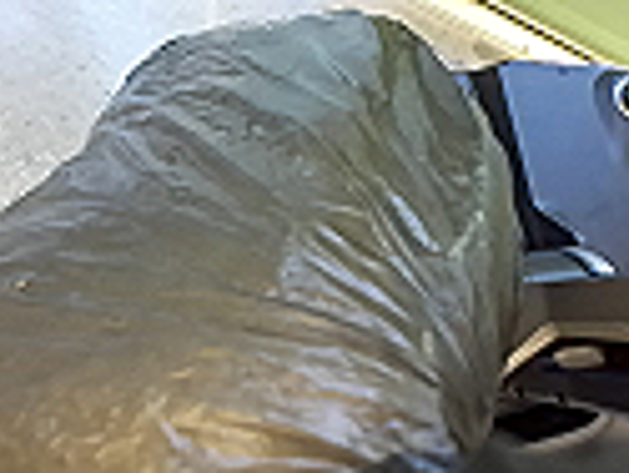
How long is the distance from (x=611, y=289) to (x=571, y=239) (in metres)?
0.32

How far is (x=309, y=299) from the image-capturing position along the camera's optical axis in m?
0.13

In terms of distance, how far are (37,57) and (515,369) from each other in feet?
2.67

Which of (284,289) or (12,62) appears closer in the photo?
(284,289)

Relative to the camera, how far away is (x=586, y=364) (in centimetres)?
26.4

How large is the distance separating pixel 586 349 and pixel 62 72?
0.81 meters

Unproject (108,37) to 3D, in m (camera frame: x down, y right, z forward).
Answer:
(-0.329, -0.339, 0.775)

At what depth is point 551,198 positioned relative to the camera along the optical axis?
522mm

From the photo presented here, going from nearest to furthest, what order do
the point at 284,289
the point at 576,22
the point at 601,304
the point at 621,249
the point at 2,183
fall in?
1. the point at 284,289
2. the point at 601,304
3. the point at 621,249
4. the point at 2,183
5. the point at 576,22

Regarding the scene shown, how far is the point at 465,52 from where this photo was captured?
0.90m

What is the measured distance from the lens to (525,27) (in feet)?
3.10

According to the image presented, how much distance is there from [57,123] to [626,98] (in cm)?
82.1

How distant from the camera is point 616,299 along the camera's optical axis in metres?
0.22

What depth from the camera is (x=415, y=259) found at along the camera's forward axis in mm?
138

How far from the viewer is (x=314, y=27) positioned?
21.6cm

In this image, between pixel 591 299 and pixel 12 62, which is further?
pixel 12 62

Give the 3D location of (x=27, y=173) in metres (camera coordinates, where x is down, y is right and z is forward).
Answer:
(-0.094, -0.428, 0.711)
